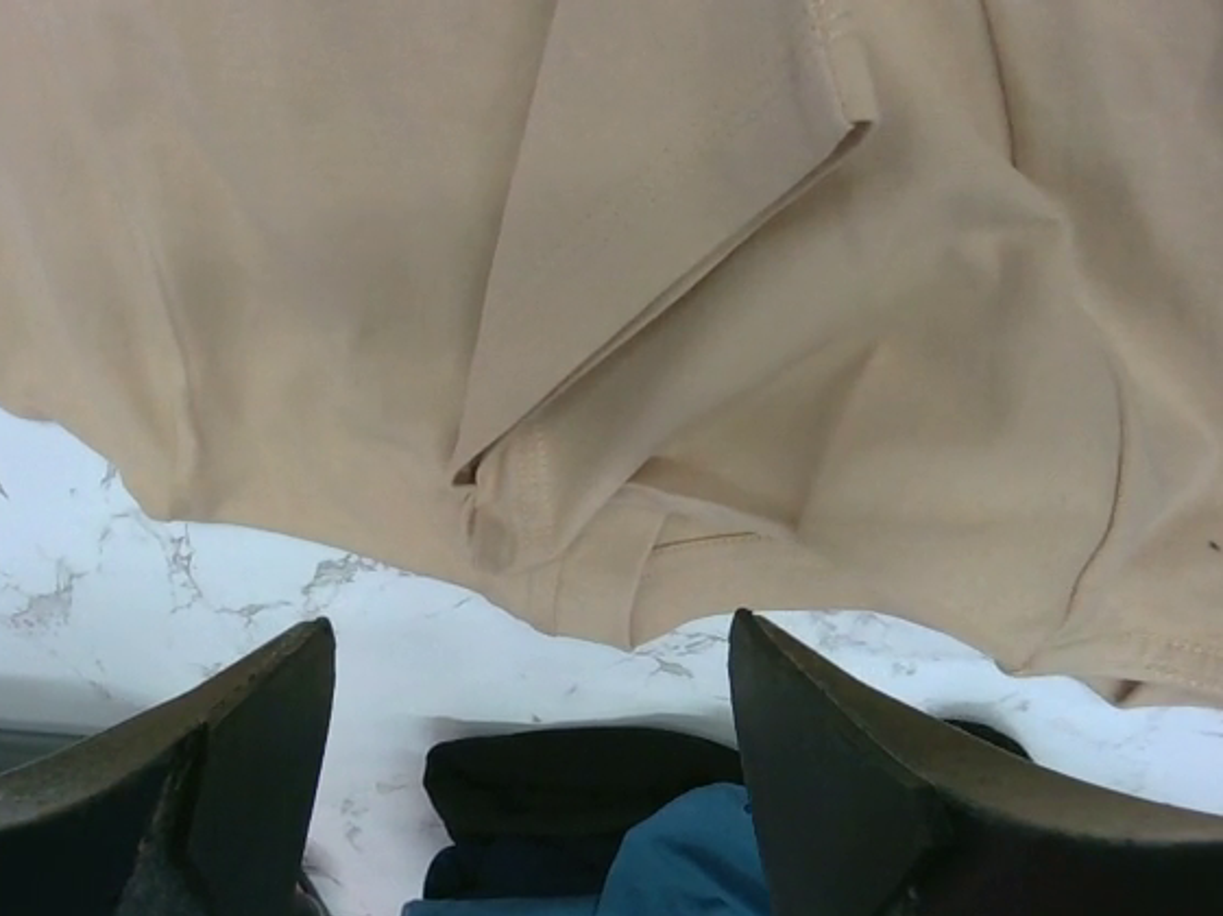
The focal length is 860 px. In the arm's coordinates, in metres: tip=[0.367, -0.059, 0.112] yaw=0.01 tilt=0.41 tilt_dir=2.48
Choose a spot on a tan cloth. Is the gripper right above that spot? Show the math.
Tan cloth: at (628, 317)
Where the gripper would land: (635, 424)
Offset right in the image ≈ -0.002 m
Offset up in the image ≈ 0.028 m
Image right, in the arm's axes = (cos(yaw), sin(yaw)) = (cos(0.01), sin(0.01)) = (1.000, 0.010)
Image up, in the arm's axes = (-sin(yaw), cos(yaw)) = (-0.010, 1.000)
Move = offset right * image right + offset up * image up = -0.002 * (1.000, 0.010) + 0.028 * (-0.010, 1.000) = (-0.002, 0.028) m
Target = tip + move = (0.367, -0.059) + (-0.002, 0.028) = (0.365, -0.031) m
Length of the move = sqrt((-0.002)^2 + 0.028^2) = 0.028 m
Lined up (within 0.02 m)? 0.028 >= 0.02, so no
